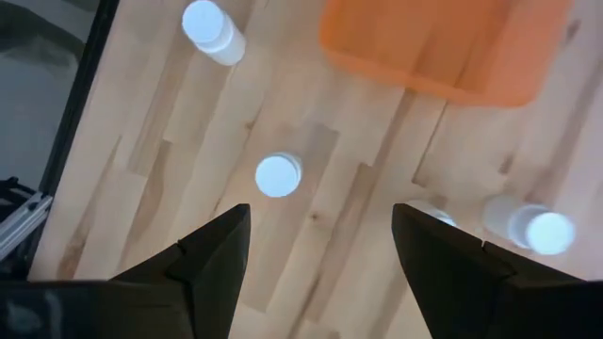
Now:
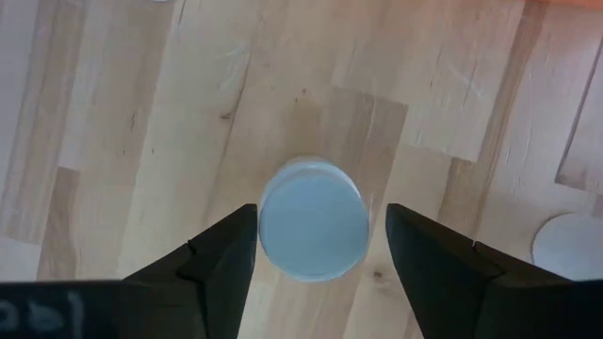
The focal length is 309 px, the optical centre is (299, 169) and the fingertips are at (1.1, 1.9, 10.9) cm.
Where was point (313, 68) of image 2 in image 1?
[294, 108]
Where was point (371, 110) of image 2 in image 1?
[321, 132]
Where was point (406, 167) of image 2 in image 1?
[336, 164]
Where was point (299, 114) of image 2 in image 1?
[284, 130]
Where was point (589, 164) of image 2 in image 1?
[430, 175]
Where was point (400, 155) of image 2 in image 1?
[333, 158]
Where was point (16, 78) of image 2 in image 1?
[149, 93]
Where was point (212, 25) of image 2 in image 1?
[247, 82]
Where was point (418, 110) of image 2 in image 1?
[345, 135]
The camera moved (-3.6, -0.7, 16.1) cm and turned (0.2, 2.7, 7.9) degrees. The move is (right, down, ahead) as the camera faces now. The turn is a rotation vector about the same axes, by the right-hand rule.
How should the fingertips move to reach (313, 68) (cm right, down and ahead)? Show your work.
Match in image 1: (294, 108)
Lens distortion: small
Corrected for the turn = (294, 108) rotated by (-0.2, -2.7, -7.9) degrees = (271, 111)
Parallax in y = 111 - 68 = 43 px
Pixels from centre = 111 - 169 = -58 px
Depth = (focal length × move down - pixels from centre × move ahead) / parallax = (309 × (-0.7) - (-58) × 16.1) / 43 = (-216.3 - (-933.8)) / 43 = 717.5 / 43 = 16.7 cm
Right of the camera = (x - centre x) × depth / focal length = (313 - 299) × 16.7 / 309 = 0.8 cm
Down from the camera = (y - centre y) × depth / focal length = (68 - 169) × 16.7 / 309 = -5.5 cm
From the fingertips = (right, down, depth) - fingertips = (0.8, -5.5, 16.7) - (1.1, 1.9, 10.9) = (-0.3, -7.4, 5.8) cm
Is that point where the fingertips would close? no
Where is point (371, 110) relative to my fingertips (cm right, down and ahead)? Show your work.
Match in image 1: (321, 132)
Lens distortion: small
Corrected for the turn = (321, 132) rotated by (-0.2, -2.7, -7.9) degrees = (301, 131)
Parallax in x = 301 - 371 = -70 px
Pixels from centre = 301 - 299 = 2 px
Depth = (focal length × move right - pixels from centre × move ahead) / parallax = (309 × (-3.6) - 2 × 16.1) / (-70) = (-1112.4 - 32.2) / (-70) = -1144.6 / (-70) = 16.4 cm
Right of the camera = (x - centre x) × depth / focal length = (371 - 299) × 16.4 / 309 = 3.8 cm
Down from the camera = (y - centre y) × depth / focal length = (110 - 169) × 16.4 / 309 = -3.1 cm
From the fingertips = (right, down, depth) - fingertips = (3.8, -3.1, 16.4) - (1.1, 1.9, 10.9) = (2.7, -5.0, 5.5) cm
Is that point where the fingertips would close? no
